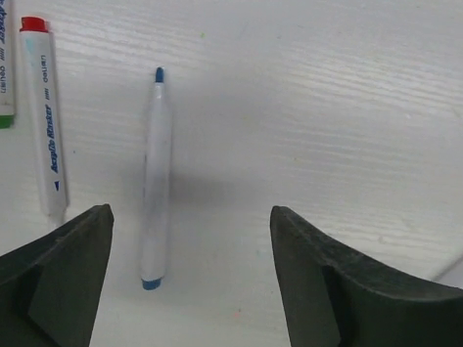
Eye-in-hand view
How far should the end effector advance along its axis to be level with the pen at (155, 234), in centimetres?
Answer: Approx. 1.9 cm.
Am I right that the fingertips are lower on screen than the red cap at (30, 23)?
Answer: Yes.
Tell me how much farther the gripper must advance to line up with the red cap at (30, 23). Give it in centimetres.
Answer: 8.0 cm from the fingertips.
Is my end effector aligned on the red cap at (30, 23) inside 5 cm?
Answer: No
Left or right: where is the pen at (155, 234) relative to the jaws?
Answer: Easy: left.
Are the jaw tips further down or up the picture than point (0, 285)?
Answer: In the picture, the jaw tips appear further up.
